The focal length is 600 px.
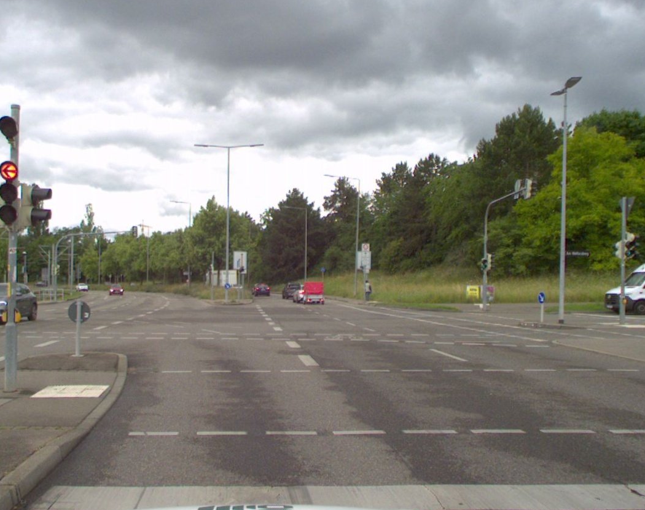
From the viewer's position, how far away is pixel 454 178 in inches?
2432

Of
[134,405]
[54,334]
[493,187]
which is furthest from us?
[493,187]

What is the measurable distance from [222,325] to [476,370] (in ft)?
40.7

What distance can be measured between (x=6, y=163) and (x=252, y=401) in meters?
4.43

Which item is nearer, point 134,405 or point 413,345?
point 134,405

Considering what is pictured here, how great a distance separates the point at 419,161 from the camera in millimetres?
73913

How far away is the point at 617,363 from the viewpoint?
1156 centimetres

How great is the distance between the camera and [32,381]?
328 inches

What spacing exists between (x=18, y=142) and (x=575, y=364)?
10.0 metres

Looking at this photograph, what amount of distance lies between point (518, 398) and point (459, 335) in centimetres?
934

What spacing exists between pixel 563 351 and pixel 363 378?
6.13 m

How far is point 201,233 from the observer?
6038 centimetres

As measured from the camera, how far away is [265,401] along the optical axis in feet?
24.7

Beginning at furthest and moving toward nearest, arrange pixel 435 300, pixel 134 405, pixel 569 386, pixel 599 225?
pixel 599 225
pixel 435 300
pixel 569 386
pixel 134 405

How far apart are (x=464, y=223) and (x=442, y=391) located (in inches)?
2128

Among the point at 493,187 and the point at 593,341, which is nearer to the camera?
the point at 593,341

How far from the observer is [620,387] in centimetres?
903

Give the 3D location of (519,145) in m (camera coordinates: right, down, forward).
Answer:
(16.59, -9.28, 55.48)

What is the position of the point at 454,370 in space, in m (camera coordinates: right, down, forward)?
(2.15, 1.95, 10.48)

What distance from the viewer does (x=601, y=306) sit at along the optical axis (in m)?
34.8

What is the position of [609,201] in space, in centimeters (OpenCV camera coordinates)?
(2193, -403, 5093)

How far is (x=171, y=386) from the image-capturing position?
8.36 metres

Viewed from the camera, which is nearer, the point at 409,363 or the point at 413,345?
the point at 409,363
